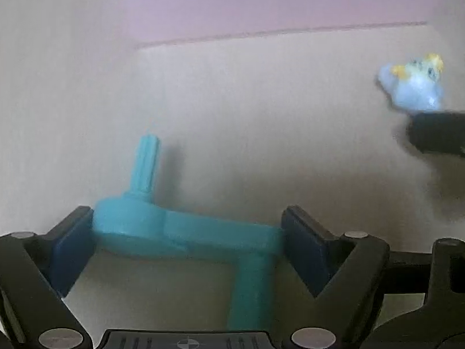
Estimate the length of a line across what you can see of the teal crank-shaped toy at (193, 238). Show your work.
Real size ≈ 6.1 cm
Edges: (125, 191), (272, 292)
Apparent size = √((272 − 125)² + (292 − 191)²) = 178 px
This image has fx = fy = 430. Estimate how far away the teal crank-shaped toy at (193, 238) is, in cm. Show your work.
Depth = focal length × real size / apparent size = 430 × 6.1 / 178 = 14.7 cm
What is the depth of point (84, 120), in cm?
21.0
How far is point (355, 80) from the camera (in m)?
0.220
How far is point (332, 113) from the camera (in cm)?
20.5
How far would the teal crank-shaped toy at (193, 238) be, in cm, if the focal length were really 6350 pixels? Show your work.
Depth = focal length × real size / apparent size = 6350 × 6.1 / 178 = 217.6 cm
